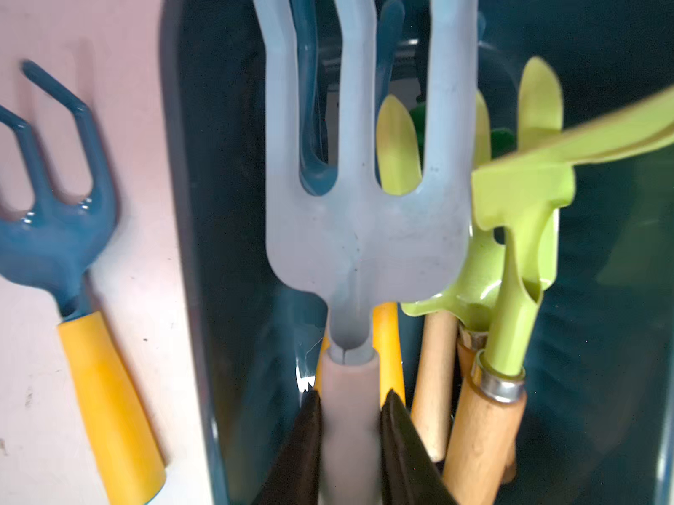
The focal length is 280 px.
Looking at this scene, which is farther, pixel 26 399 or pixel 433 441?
pixel 26 399

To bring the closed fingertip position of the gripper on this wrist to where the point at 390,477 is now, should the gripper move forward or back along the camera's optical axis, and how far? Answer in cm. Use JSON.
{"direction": "back", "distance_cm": 2.7}

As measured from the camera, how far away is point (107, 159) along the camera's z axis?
0.496 ft

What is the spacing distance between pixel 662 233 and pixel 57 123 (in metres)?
0.265

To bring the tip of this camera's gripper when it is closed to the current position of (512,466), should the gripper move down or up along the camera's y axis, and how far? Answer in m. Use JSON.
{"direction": "down", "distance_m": 0.053}

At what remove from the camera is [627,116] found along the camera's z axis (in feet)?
0.211

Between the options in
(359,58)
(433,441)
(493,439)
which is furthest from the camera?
(433,441)

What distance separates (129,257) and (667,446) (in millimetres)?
244

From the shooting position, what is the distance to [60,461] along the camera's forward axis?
0.177 metres

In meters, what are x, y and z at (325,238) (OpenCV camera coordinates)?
(-0.003, -0.004, 0.091)

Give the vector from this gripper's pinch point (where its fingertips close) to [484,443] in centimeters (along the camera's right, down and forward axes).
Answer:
(5.7, 2.5, 2.0)

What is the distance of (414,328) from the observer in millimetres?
156

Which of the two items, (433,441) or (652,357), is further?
(433,441)

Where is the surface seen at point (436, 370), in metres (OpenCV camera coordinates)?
(0.050, 0.055, 0.140)

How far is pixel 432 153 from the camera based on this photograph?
8.4 cm

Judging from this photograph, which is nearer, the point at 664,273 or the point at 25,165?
the point at 664,273

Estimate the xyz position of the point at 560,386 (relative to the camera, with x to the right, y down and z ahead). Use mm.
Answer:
(110, 62, 134)

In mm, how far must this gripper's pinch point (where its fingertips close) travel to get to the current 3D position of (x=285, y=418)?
75

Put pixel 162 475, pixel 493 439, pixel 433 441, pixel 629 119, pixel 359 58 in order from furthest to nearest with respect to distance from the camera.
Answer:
1. pixel 162 475
2. pixel 433 441
3. pixel 493 439
4. pixel 359 58
5. pixel 629 119

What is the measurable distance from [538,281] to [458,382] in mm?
69

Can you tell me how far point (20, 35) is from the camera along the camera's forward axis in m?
0.145

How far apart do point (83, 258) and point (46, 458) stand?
122mm

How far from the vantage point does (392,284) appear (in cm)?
8.7

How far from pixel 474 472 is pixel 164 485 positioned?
17.9cm

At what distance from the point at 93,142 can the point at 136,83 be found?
0.035m

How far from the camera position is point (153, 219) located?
15.5cm

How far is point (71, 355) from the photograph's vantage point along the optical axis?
15.0 centimetres
